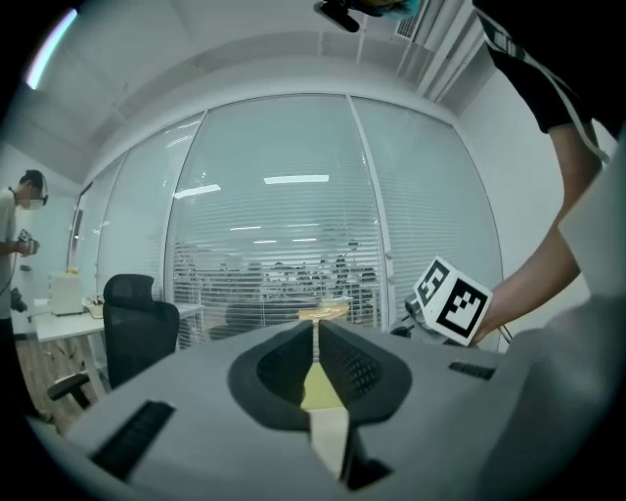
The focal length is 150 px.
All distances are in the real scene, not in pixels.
The distance separating the spot at (233, 277) and the spot at (291, 267) is roughly 10.3 inches.
The spot at (233, 277) has a depth from the camera of 23.0 inches.
The Euclidean distance from the spot at (266, 166) to the spot at (223, 231) measures 14.9 inches.
Along the camera's viewing axis, the spot at (266, 166) is 26.0 inches out.
The distance from the spot at (207, 332) to the spot at (255, 269) is 15.5 inches.
The estimated depth of the spot at (223, 231) from the camera is 23.8 inches.
In camera coordinates, the spot at (260, 273) has a depth of 23.2 inches.
